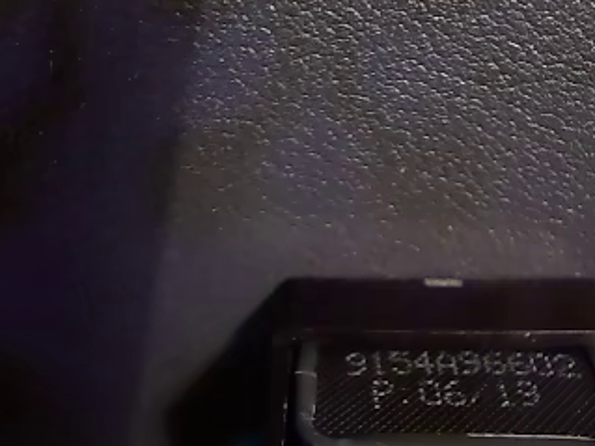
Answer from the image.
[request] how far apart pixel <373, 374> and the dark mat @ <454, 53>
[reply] 4.7 centimeters
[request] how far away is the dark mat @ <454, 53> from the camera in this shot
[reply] 9.8 centimeters
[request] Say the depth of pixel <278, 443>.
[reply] 8.6 centimeters
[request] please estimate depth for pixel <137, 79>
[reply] 9.9 centimeters
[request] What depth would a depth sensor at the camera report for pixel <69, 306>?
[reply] 11.3 centimeters
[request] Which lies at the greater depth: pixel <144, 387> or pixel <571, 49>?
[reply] Pixel <144, 387>
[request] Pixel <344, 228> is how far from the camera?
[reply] 10.8 centimeters
